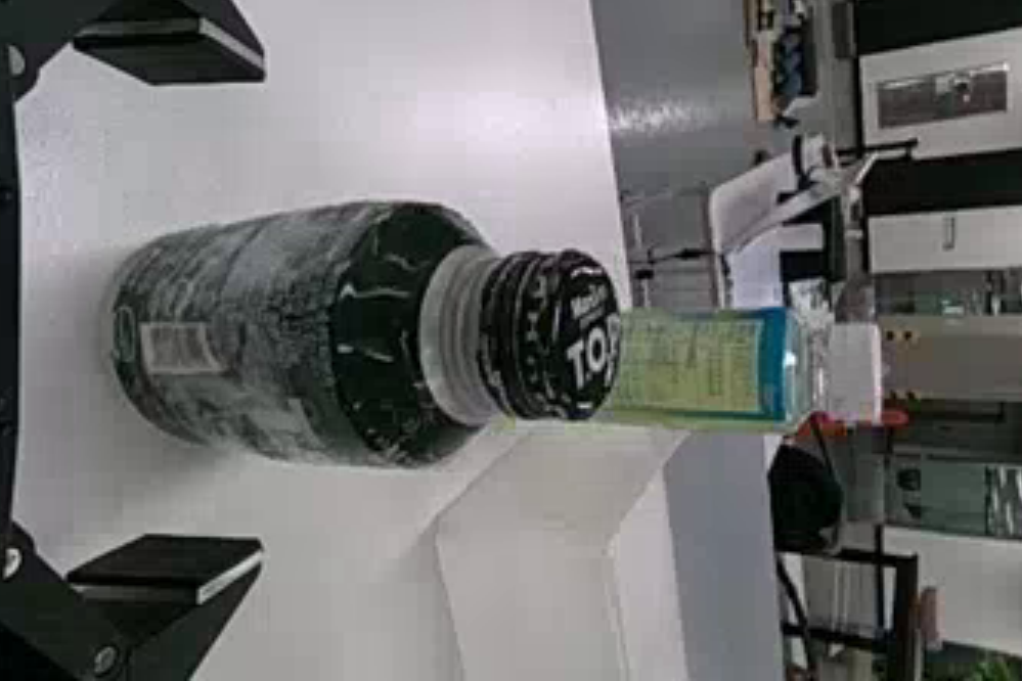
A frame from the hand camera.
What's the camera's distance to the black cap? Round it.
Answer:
13 cm
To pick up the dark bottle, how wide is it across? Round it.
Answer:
6 cm
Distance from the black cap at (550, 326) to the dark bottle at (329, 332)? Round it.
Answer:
5 cm
